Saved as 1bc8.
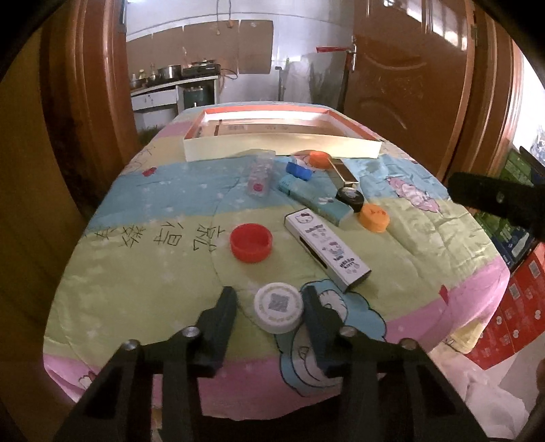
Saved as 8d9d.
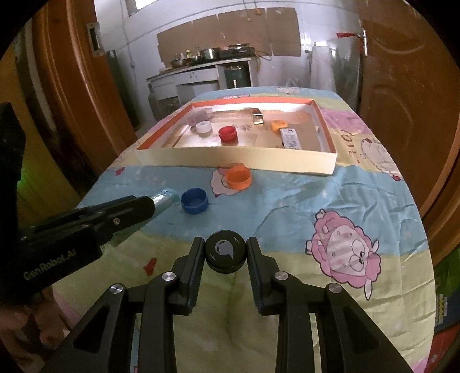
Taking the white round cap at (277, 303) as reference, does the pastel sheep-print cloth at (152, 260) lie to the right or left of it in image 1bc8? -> left
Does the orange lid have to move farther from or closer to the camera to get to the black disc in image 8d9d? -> closer
